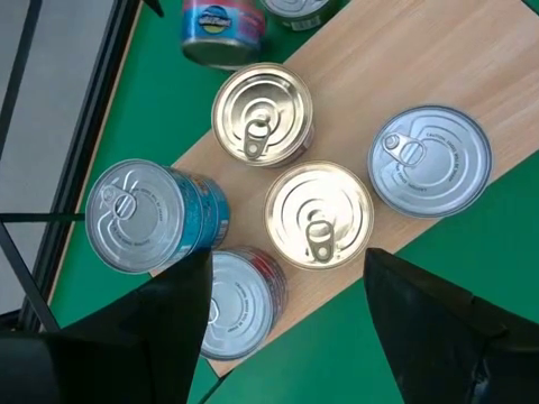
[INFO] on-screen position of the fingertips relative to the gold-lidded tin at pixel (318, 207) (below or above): Below.
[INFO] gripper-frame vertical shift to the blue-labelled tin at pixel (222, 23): Up: 9.8 centimetres.
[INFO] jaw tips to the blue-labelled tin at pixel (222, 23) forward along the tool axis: 26.0 centimetres.
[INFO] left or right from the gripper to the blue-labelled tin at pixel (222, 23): Left.
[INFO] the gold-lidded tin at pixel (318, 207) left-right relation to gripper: Right.
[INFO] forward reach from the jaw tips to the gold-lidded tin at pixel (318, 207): 17.0 centimetres.
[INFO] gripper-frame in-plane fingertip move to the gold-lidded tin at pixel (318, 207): Right: 4.2 centimetres and down: 4.3 centimetres.
